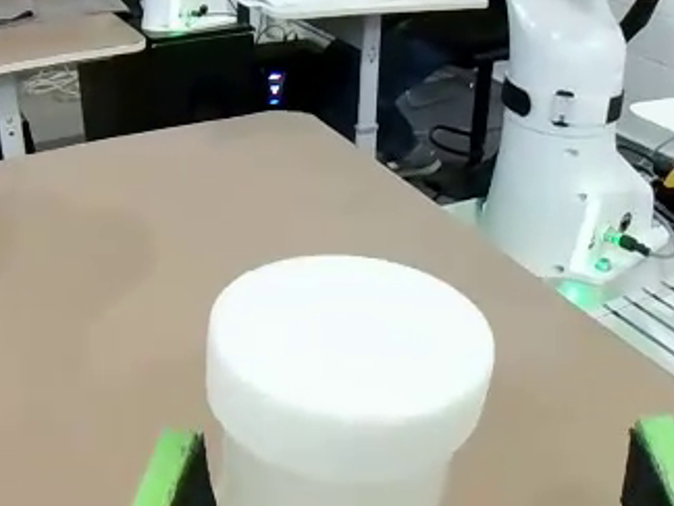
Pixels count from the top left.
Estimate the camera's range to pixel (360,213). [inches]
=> Around 21.8 inches.
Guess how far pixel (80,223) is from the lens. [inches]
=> I'd estimate 21.2 inches.
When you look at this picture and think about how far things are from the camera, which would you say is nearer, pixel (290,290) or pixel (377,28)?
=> pixel (290,290)
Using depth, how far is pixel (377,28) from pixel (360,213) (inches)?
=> That's roughly 54.8 inches.
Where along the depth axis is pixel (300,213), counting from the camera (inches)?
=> About 21.7 inches.
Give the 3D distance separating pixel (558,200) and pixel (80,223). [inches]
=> That's roughly 16.7 inches.
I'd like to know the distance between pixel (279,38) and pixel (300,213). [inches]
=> Straight line: 84.6 inches.
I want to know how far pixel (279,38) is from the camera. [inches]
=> About 101.2 inches from the camera.
